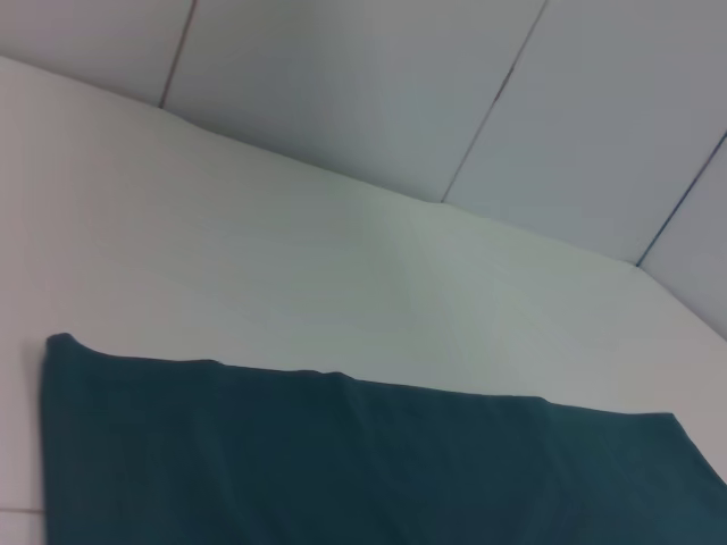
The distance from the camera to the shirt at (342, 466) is thirty-nine centimetres.
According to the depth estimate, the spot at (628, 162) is one hundred two centimetres from the camera.
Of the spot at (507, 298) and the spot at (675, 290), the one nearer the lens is the spot at (507, 298).
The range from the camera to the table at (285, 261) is sixty centimetres.
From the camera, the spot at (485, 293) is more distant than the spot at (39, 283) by thirty-one centimetres.
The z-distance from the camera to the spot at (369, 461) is forty-one centimetres.
